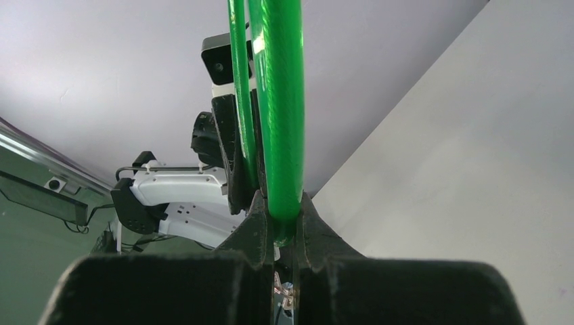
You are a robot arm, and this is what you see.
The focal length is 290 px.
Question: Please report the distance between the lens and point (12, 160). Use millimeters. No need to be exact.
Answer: Its depth is about 724 mm.

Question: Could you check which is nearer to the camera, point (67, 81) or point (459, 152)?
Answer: Point (459, 152) is closest.

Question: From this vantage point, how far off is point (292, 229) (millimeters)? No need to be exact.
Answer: Roughly 94 mm from the viewpoint.

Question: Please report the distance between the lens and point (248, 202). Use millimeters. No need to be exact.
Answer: 226 mm, roughly.

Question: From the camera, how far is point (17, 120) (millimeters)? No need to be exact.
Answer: Depth: 717 mm.

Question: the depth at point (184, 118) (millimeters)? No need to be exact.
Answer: Roughly 761 mm from the viewpoint.

